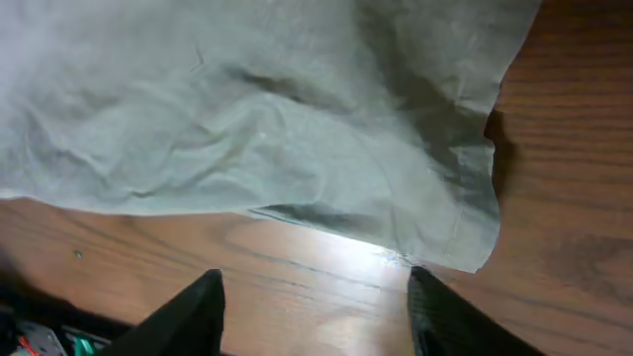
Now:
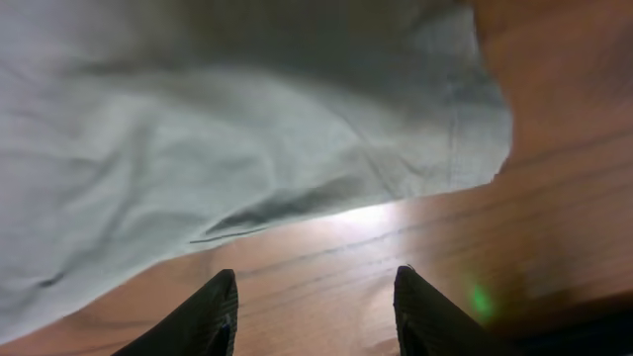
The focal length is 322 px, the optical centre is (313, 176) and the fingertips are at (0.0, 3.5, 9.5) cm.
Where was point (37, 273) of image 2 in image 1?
[135, 185]
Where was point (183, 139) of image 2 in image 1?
[271, 145]
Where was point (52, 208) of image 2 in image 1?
[167, 149]
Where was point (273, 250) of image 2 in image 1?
[276, 246]
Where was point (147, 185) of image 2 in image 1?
[234, 163]
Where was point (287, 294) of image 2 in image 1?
[267, 281]
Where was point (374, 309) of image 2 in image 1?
[321, 329]
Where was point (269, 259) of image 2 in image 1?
[269, 251]
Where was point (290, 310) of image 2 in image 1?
[263, 294]
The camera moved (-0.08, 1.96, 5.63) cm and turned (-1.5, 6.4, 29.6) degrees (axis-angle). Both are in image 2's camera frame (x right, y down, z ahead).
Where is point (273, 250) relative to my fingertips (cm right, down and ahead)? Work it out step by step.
Match in image 1: (276, 246)
Lens distortion: small
With the camera's turn undone = (276, 246) rotated by (1.5, -6.4, -29.6) degrees = (279, 257)
Parallax in y = 257 - 250 = 7 px, too small to triangulate
Depth by eye ≈ 18.2 cm
Right of the camera = (x - centre x) · depth / focal length = (273 - 313) · 18.2 / 322 = -2.3 cm
Down from the camera = (y - centre y) · depth / focal length = (250 - 176) · 18.2 / 322 = 4.2 cm
From the fingertips = (right, down, depth) - fingertips = (-2.3, 4.2, 18.2) - (0.0, 3.5, 9.5) = (-2.3, 0.7, 8.7) cm
Between the fingers? no
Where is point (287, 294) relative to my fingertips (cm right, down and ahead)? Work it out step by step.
Match in image 1: (267, 281)
Lens distortion: small
With the camera's turn undone = (267, 281) rotated by (1.5, -6.4, -29.6) degrees = (288, 291)
Parallax in y = 291 - 294 = -3 px, too small to triangulate
Depth by eye ≈ 20.1 cm
Right of the camera = (x - centre x) · depth / focal length = (287 - 313) · 20.1 / 322 = -1.6 cm
Down from the camera = (y - centre y) · depth / focal length = (294 - 176) · 20.1 / 322 = 7.4 cm
From the fingertips = (right, down, depth) - fingertips = (-1.6, 7.4, 20.1) - (0.0, 3.5, 9.5) = (-1.6, 3.9, 10.6) cm
Between the fingers? no
